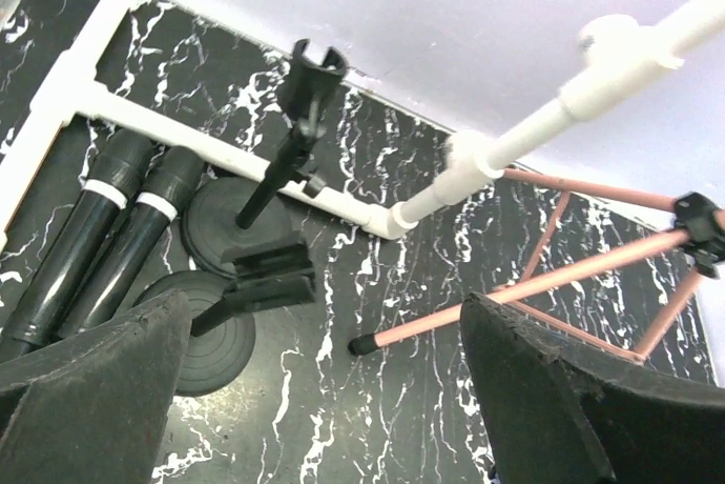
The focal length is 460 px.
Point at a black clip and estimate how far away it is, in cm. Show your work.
Pixel: (708, 246)
Edge pixels: (682, 196), (719, 263)
Apparent size = √((719 − 682)² + (263 − 196)²) = 77 px
Real size ≈ 6.2 cm
Distance = focal length × real size ÷ apparent size = 460 × 6.2 ÷ 77 = 37.0 cm
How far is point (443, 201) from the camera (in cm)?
45.8
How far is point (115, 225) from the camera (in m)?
0.415
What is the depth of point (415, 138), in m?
0.642
